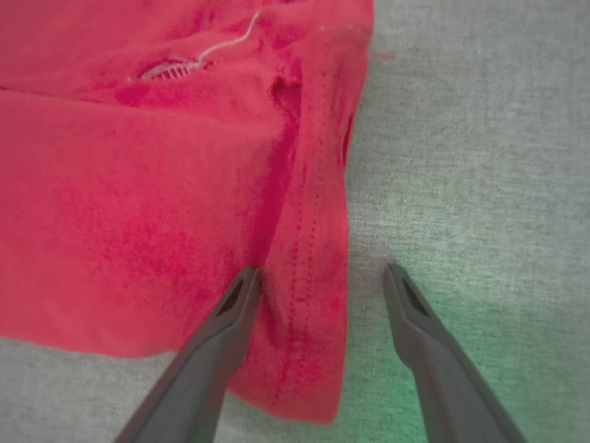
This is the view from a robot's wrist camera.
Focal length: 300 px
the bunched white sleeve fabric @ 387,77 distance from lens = Not visible.
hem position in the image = 308,271
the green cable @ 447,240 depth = Not found.
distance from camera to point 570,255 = 0.09 meters.
